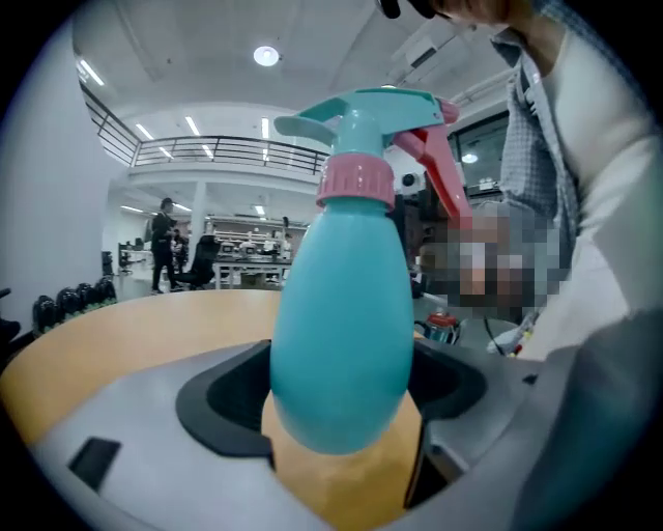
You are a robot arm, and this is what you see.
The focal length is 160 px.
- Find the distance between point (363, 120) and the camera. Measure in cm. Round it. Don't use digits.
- six centimetres
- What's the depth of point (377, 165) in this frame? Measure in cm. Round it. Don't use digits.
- six centimetres
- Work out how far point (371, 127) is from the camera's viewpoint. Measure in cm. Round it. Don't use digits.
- six centimetres
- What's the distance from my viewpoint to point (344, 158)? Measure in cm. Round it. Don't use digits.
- six centimetres
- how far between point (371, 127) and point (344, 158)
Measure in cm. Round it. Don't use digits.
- three centimetres
